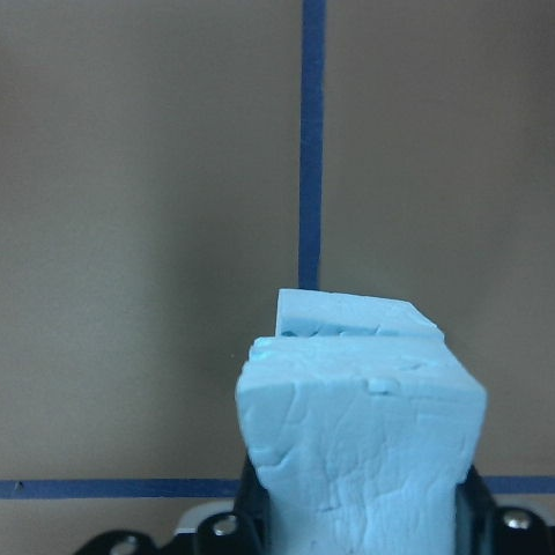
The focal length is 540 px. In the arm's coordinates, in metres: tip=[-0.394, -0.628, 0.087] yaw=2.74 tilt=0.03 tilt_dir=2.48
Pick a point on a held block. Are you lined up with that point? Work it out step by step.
Held block: pixel (361, 444)
Spot straight below the gripper: (353, 471)
Offset right in the image ≈ 0.001 m
Offset up in the image ≈ 0.015 m
Image right, in the arm's axes = (cos(yaw), sin(yaw)) = (cos(2.74), sin(2.74)) = (-0.920, 0.391)
Image up, in the arm's axes = (-sin(yaw), cos(yaw)) = (-0.391, -0.920)
Move = offset right × image right + offset up × image up = 0.001 × (-0.920, 0.391) + 0.015 × (-0.391, -0.920) = (-0.007, -0.013) m
Target = tip + move = (-0.394, -0.628) + (-0.007, -0.013) = (-0.401, -0.641) m
Length of the move = √((-0.007)² + (-0.013)²) = 0.015 m
Lined up (within 0.02 m)? 0.015 < 0.02, so yes
